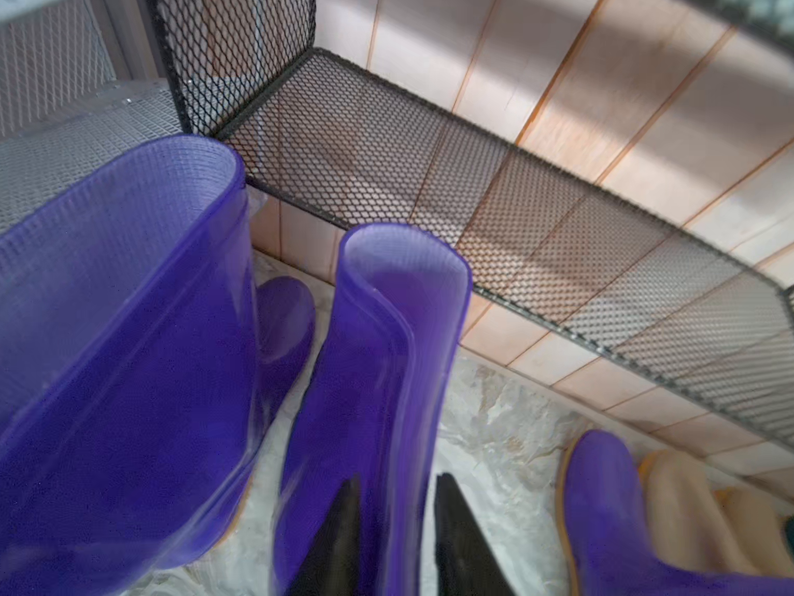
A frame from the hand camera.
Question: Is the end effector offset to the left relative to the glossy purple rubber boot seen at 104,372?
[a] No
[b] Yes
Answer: [a] No

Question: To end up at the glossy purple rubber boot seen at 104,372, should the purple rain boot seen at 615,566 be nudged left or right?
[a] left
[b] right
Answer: [a] left

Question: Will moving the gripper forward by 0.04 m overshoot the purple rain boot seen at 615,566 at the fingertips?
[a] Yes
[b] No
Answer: [b] No

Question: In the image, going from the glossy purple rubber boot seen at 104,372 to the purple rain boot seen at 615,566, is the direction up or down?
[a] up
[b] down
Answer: [b] down

